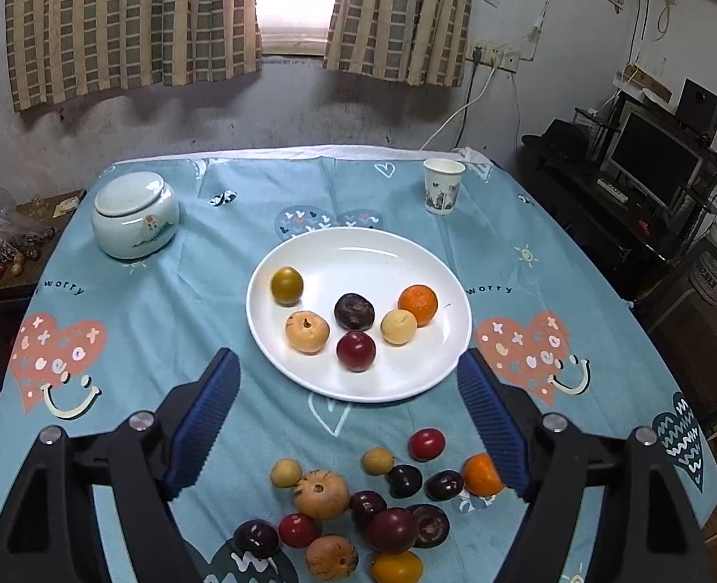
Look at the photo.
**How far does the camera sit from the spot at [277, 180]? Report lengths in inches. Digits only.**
22.7

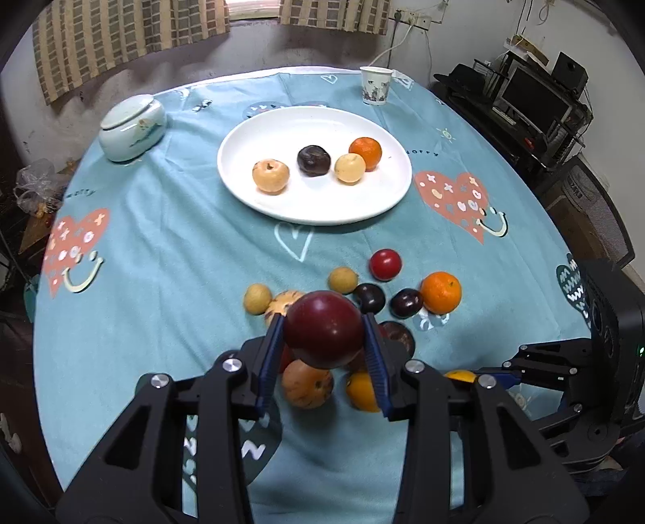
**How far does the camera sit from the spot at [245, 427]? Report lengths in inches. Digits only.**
6.2

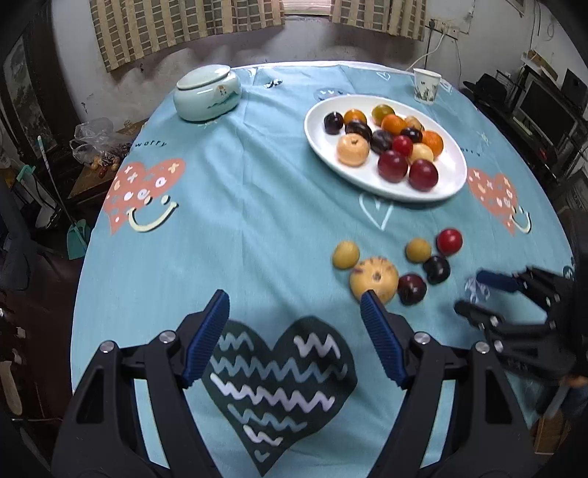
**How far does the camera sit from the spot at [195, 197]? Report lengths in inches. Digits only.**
10.2

